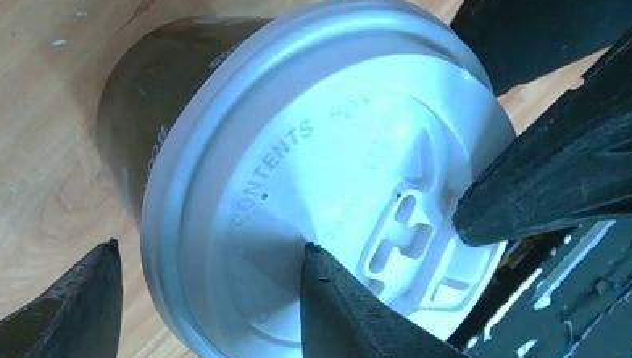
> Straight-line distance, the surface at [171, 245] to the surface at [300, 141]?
They're about 31 mm apart.
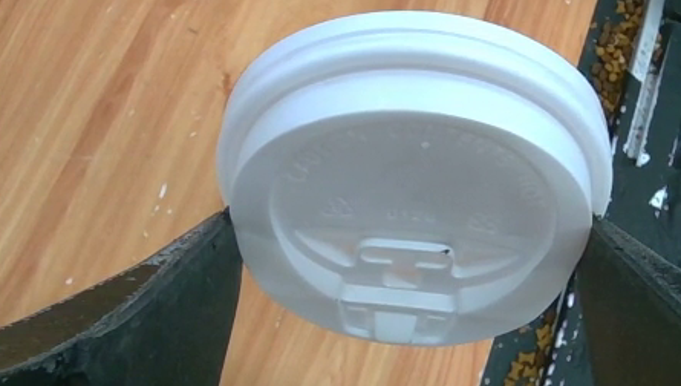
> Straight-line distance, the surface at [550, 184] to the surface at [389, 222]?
They're about 35 mm apart.
